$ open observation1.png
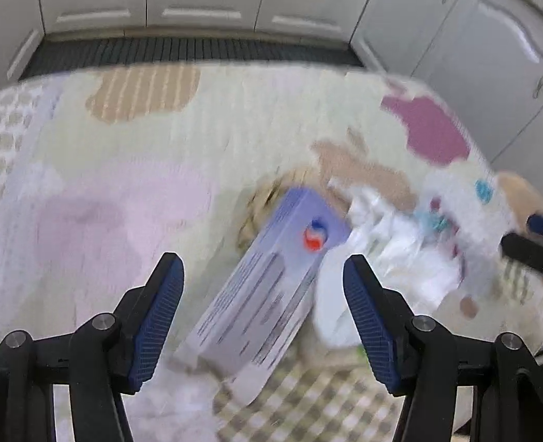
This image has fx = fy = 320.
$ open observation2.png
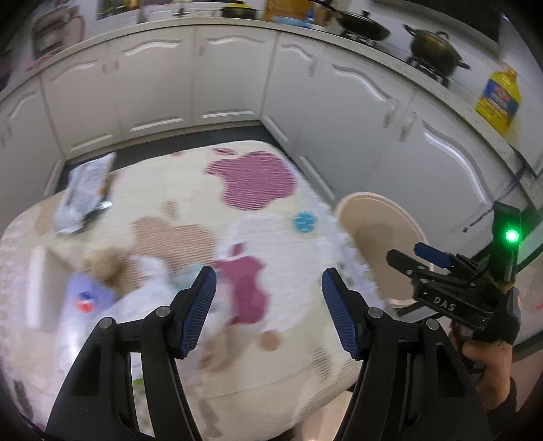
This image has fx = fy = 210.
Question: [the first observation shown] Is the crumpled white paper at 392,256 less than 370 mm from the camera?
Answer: yes

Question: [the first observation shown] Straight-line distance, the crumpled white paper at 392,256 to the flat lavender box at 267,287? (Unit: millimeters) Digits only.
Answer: 81

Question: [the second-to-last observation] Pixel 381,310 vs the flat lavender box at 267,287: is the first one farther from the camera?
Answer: no

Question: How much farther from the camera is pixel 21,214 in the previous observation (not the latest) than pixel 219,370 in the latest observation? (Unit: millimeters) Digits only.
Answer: 33

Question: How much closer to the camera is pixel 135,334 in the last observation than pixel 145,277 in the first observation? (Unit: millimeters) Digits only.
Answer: 128

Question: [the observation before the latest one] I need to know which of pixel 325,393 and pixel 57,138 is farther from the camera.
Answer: pixel 57,138

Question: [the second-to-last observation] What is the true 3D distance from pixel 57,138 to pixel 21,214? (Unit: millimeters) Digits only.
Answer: 73

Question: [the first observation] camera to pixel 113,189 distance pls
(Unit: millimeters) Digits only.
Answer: 210

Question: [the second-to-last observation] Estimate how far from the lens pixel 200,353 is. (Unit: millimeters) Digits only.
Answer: 150

